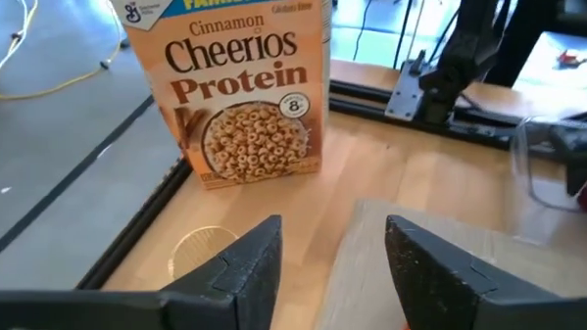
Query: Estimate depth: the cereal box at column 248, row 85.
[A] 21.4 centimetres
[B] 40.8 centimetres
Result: B
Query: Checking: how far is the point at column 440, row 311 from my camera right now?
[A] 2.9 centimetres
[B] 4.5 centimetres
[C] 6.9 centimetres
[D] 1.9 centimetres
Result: C
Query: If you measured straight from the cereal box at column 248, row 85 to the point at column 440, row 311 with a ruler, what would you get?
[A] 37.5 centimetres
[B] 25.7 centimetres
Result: A
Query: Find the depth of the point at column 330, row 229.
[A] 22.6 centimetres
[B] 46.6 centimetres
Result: B
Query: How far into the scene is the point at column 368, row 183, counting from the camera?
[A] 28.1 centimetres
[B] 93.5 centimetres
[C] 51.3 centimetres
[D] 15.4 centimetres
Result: C
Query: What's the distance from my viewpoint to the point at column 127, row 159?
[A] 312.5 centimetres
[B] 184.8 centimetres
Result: B
